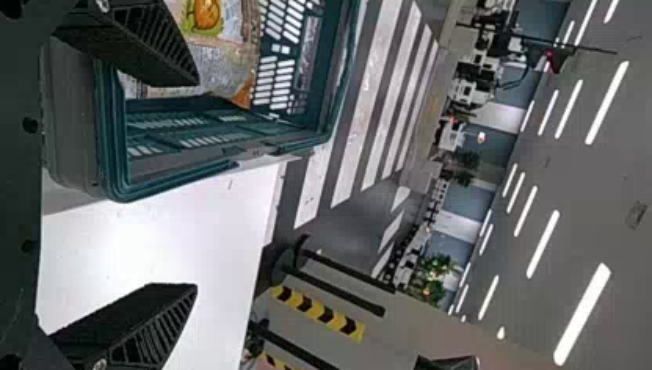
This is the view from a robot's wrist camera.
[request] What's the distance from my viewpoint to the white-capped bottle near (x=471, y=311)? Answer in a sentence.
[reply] This photo doesn't show any white-capped bottle.
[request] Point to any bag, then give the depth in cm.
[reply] (x=221, y=65), 36.6 centimeters
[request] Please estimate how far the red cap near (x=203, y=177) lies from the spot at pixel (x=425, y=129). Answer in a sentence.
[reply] I can't see the red cap here.
